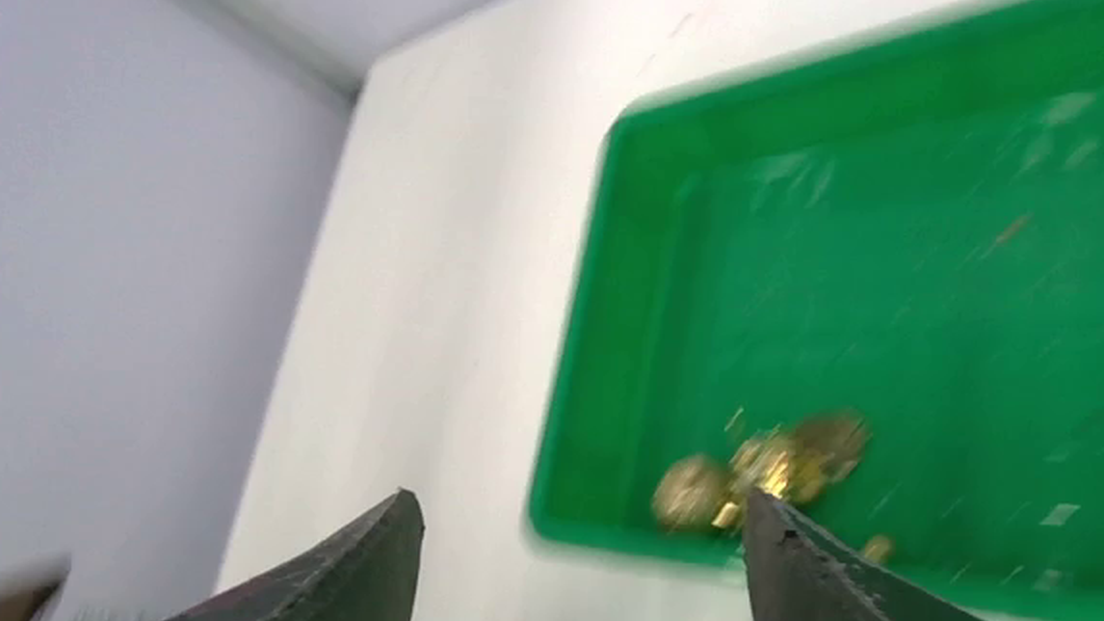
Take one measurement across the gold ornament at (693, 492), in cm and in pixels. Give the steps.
Actual size ~ 3.6 cm
Edge pixels: (656, 492), (729, 492)
Size in pixels = 729 - 656 = 73 px
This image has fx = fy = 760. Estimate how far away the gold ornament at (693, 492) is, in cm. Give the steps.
Distance from the camera = focal length * actual size / size in pixels = 760 * 3.6 / 73 = 37.5 cm
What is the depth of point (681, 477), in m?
0.37
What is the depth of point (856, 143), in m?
0.39
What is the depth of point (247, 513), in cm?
66.7
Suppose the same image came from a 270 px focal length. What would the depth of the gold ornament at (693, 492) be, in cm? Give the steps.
Distance from the camera = focal length * actual size / size in pixels = 270 * 3.6 / 73 = 13.3 cm
